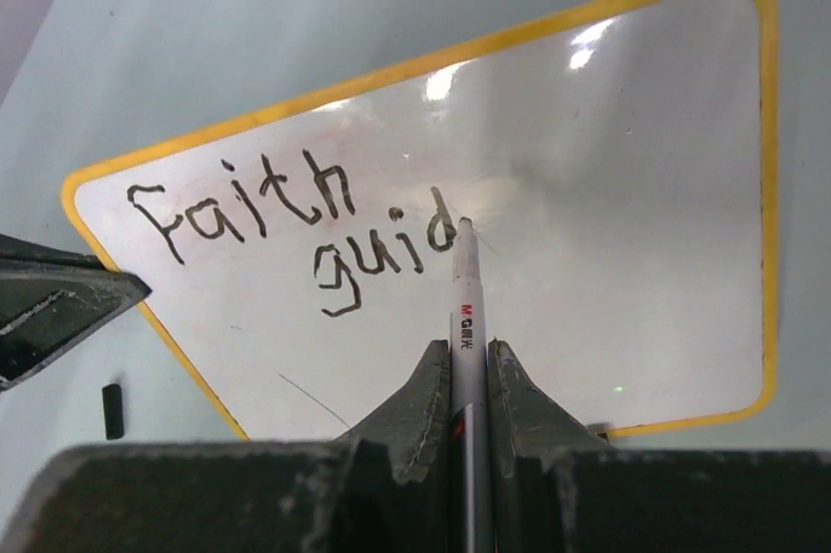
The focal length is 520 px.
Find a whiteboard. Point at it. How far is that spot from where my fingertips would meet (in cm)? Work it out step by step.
Where the fingertips would meet: at (472, 352), depth ≈ 14.9 cm
Whiteboard: at (578, 130), depth ≈ 19.4 cm
Ahead = object depth - fingertip depth = 19.4 - 14.9 = 4.5 cm
Right of the fingertips ≈ 3.9 cm
Down from the fingertips ≈ -7.8 cm
Distance = sqrt(ahead^2 + right^2 + down^2) = sqrt(4.5^2 + 3.9^2 + (-7.8)^2) = 9.8 cm
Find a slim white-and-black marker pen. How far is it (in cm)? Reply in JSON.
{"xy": [471, 537], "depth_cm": 8.8}
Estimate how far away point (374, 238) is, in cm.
22.9
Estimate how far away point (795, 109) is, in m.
0.317
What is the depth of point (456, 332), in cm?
13.2
